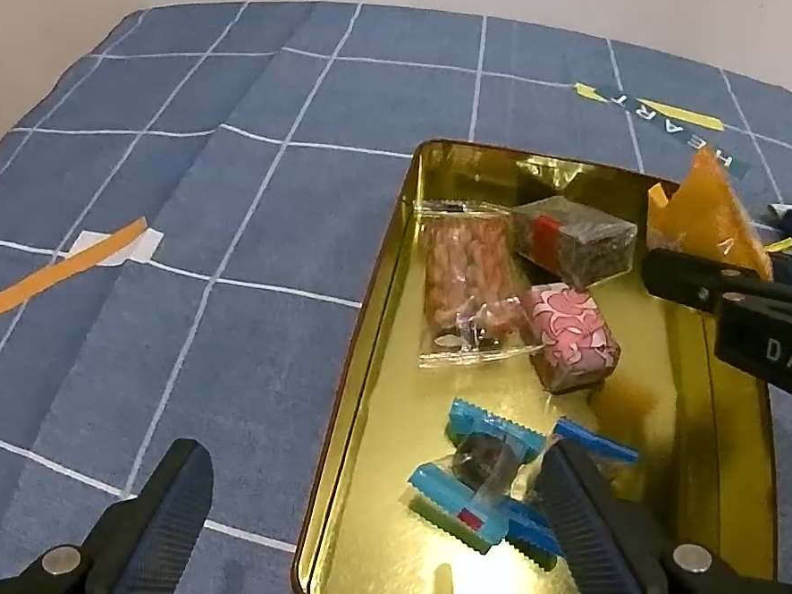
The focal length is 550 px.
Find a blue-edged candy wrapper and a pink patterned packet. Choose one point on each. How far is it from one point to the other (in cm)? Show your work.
Blue-edged candy wrapper: at (480, 484), depth ~ 20.3 cm
Pink patterned packet: at (569, 336), depth ~ 23.9 cm
Offset across the image ~ 7.2 cm
Depth offset = 23.9 - 20.3 = 3.6 cm
Straight-line distance = sqrt(offset across the image**2 + depth offset**2) = sqrt(7.2**2 + 3.6**2) = 8.0 cm
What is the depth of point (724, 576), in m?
0.064
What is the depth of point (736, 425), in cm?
21.1
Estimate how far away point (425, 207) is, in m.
0.304
